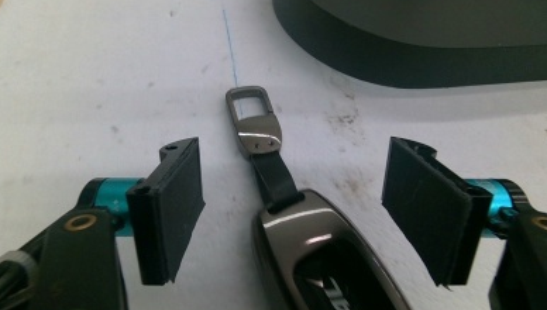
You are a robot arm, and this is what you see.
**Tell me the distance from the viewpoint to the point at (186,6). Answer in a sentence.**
Seen from the camera, the point at (186,6) lies at a depth of 7.9 inches.

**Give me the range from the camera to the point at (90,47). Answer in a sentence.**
Judging by eye, the point at (90,47) is 6.7 inches from the camera.

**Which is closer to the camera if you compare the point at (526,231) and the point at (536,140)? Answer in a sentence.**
Of the point at (536,140) and the point at (526,231), the one nearer the lens is the point at (526,231).

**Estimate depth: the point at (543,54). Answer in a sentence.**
From where the picture was taken, the point at (543,54) is about 6.8 inches away.

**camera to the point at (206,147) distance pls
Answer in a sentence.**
From the viewpoint of this photo, the point at (206,147) is 5.7 inches away.

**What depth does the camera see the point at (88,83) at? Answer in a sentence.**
Seen from the camera, the point at (88,83) lies at a depth of 6.1 inches.

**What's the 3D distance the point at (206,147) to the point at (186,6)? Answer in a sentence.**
A straight line from the point at (206,147) to the point at (186,6) would be 4.4 inches long.

